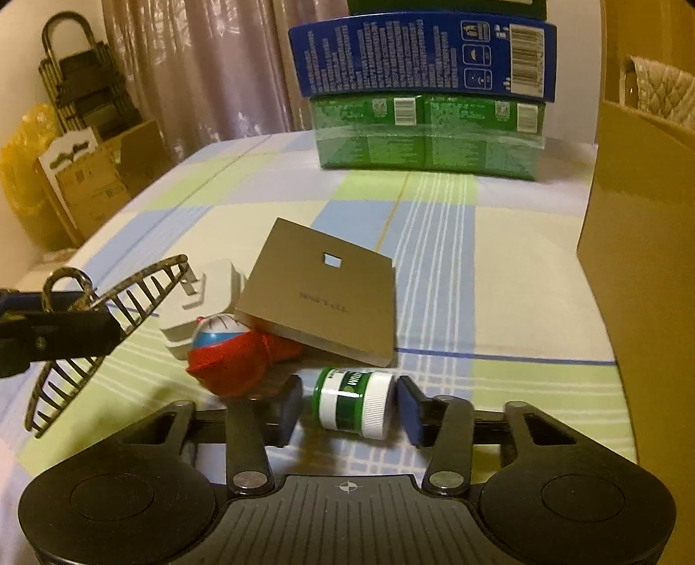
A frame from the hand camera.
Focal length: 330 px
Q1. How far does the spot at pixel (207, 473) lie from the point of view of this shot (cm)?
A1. 13.2

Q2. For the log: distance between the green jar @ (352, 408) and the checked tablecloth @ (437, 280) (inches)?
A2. 4.9

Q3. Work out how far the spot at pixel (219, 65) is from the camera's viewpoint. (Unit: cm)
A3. 120.5

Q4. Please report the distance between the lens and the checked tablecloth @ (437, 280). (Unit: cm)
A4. 22.7

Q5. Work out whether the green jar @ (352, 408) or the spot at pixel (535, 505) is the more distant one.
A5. green jar @ (352, 408)

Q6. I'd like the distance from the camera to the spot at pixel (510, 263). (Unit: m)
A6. 0.230

